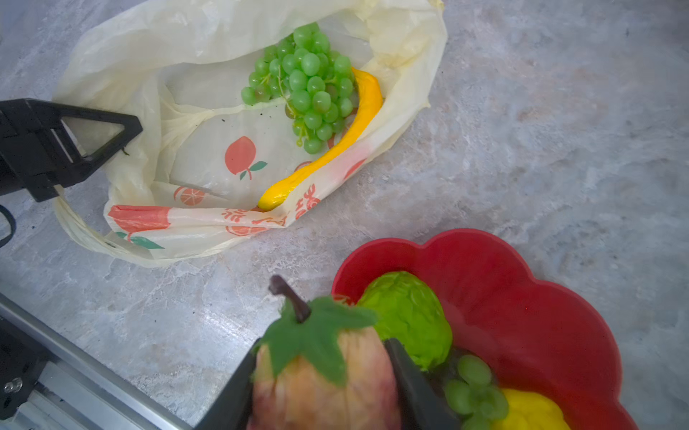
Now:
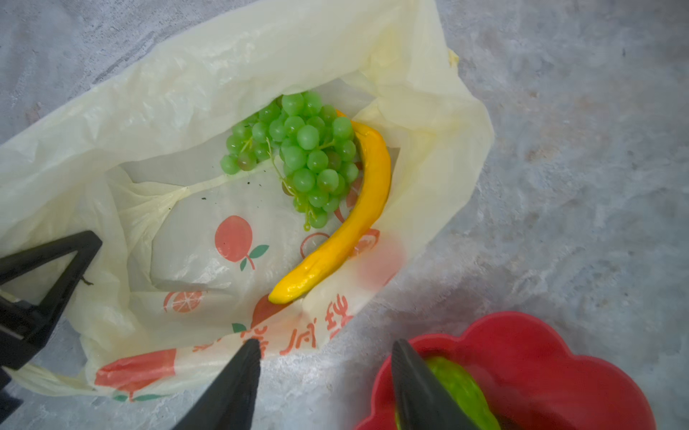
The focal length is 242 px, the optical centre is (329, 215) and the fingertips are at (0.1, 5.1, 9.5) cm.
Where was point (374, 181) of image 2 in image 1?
[364, 114]
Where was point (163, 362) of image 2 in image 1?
[160, 210]
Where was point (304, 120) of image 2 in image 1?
[310, 52]
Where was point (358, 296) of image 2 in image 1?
[325, 184]
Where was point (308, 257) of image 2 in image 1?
[297, 171]
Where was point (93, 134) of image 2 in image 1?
[148, 18]
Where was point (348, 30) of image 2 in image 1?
out of view
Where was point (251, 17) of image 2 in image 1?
out of view
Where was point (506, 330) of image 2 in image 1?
[470, 246]
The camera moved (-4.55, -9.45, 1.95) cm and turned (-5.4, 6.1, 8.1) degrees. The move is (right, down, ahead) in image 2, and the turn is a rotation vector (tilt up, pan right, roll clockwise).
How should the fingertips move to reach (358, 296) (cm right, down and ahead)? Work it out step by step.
Same point in image 1: (325, 184)
Lens distortion: small
Corrected for the turn = (325, 184) rotated by (5.4, -6.1, -8.1) degrees = (293, 163)
Disparity in y = 163 − 296 = -133 px
Pixels from centre = 163 − 215 = -52 px
Depth = (focal length × move down − pixels from centre × move ahead) ÷ disparity = (242 × (-9.45) − (-52) × 1.95) ÷ (-133) = (-2286.9 − (-101.4)) ÷ (-133) = -2185.5 ÷ (-133) = 16.4 cm
Right of the camera ≈ 2.0 cm
Down from the camera ≈ 5.2 cm
Offset = (right, down, depth) − fingertips = (2.0, 5.2, 16.4) − (0.1, 5.1, 9.5) = (1.9, 0.1, 6.9) cm
Between the fingers? no
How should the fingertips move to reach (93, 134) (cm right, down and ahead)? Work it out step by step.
Same point in image 1: (148, 18)
Lens distortion: small, but non-square pixels can throw off triangulation
Estimated depth ≈ 15.1 cm
Right of the camera ≈ -14.8 cm
Down from the camera ≈ -4.7 cm
Offset = (right, down, depth) − fingertips = (-14.8, -4.7, 15.1) − (0.1, 5.1, 9.5) = (-14.9, -9.8, 5.6) cm
Between the fingers? no
